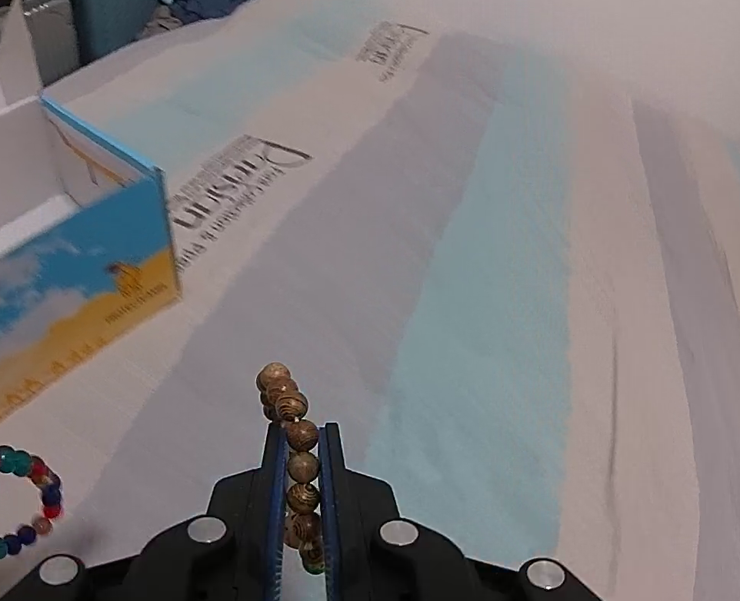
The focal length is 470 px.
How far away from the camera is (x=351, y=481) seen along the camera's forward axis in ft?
0.315

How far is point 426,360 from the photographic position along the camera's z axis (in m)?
0.365

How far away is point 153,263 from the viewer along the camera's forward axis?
0.312 m

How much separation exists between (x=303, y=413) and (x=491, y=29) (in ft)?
3.732

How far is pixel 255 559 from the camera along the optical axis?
0.239 ft

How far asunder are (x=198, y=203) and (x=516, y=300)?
32.9 cm

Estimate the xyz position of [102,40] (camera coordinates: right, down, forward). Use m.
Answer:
(-0.549, -0.574, 0.786)

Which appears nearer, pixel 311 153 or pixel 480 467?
pixel 480 467

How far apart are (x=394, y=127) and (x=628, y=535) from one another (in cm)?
57.2

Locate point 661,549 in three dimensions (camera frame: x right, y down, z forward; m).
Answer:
(0.231, 0.182, 0.274)

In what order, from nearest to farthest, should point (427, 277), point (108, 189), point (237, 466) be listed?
point (237, 466)
point (108, 189)
point (427, 277)

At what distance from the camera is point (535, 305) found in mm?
437

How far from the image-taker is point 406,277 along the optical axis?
1.408 ft

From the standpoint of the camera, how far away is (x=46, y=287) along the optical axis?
0.240m

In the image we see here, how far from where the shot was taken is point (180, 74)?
690 millimetres

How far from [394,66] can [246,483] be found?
0.865 metres

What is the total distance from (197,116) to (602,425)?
1.996 feet

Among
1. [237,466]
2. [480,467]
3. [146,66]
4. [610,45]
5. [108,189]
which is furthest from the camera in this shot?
[610,45]

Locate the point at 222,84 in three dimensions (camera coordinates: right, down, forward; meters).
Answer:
(-0.225, -0.351, 0.676)

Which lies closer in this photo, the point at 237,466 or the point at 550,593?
the point at 550,593

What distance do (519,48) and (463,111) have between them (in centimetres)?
41.3

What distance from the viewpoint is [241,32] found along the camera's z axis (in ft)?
2.789
